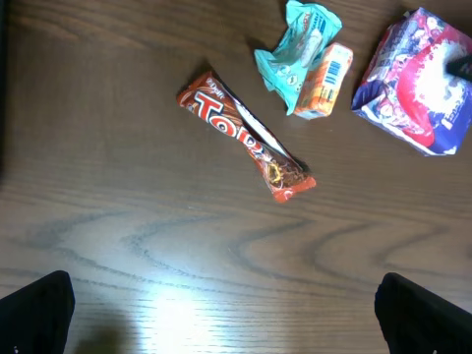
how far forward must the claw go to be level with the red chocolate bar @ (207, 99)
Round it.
0.26 m

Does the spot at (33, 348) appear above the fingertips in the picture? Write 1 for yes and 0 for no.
0

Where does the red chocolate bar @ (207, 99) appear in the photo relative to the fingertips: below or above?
above

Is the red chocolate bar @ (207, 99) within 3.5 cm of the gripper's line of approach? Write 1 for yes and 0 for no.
1

